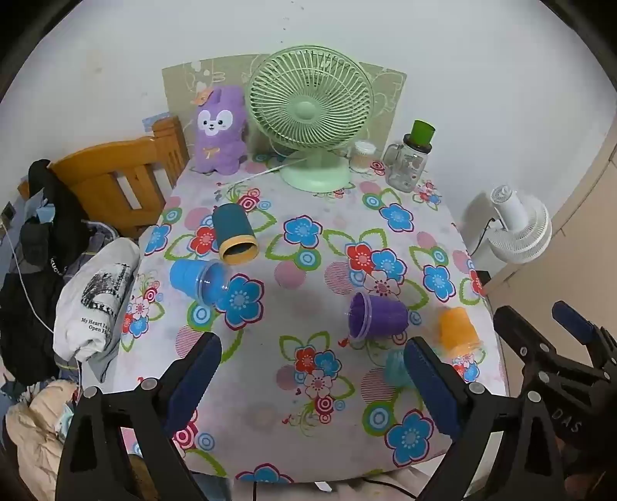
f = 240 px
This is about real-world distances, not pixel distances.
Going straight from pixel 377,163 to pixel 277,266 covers 44.9 cm.
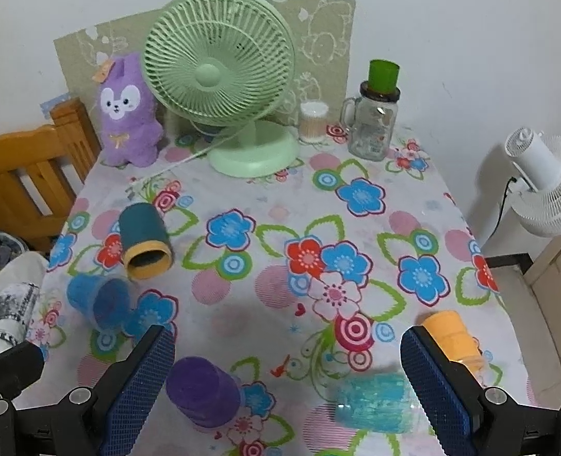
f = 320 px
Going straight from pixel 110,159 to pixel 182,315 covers 39.0 cm.
